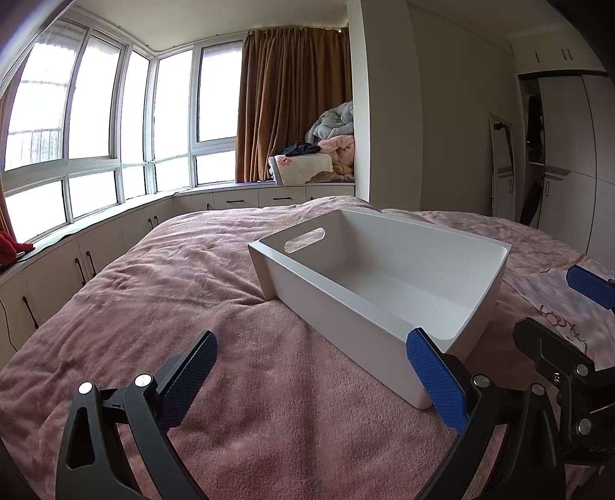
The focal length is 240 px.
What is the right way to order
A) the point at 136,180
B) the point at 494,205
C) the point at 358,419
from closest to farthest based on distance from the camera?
the point at 358,419, the point at 494,205, the point at 136,180

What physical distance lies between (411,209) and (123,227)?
179.2cm

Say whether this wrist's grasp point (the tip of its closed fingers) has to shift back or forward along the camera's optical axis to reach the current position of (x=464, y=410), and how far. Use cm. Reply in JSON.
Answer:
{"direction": "back", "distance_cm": 7.5}

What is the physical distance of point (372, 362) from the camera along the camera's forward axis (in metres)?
0.197

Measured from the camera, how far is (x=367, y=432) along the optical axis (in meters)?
0.153

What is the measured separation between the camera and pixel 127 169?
1657mm

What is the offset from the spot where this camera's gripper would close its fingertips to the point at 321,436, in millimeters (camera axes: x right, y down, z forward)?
(10, 107, 28)

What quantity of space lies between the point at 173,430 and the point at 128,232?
4.351 feet

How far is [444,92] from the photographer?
4.004 feet

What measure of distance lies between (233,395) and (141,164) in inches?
104.33

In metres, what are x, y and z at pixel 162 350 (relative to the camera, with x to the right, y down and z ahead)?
(-0.181, 0.104, 0.235)

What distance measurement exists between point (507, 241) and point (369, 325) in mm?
804

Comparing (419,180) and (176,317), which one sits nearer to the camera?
(176,317)

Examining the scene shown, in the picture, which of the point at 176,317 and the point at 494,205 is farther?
the point at 494,205

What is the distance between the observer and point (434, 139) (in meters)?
1.371

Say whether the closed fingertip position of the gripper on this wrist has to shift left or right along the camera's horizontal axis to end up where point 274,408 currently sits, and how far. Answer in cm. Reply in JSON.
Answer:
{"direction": "left", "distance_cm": 3.2}

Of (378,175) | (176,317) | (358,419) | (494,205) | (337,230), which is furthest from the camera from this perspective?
(494,205)

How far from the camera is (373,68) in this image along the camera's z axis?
1063mm

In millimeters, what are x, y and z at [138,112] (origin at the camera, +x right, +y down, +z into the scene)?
(-1811, -1619, 1601)

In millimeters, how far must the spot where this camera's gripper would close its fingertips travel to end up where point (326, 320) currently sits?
117

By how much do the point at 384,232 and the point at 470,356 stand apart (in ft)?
0.688

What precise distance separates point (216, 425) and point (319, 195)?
1687 mm

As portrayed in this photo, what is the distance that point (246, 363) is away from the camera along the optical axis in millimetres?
234

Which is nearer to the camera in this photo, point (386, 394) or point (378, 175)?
point (386, 394)

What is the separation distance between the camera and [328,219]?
1.295 ft

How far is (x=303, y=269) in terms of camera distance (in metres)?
0.228

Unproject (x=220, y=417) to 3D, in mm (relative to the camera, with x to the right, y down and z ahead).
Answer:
(-82, 139, 173)
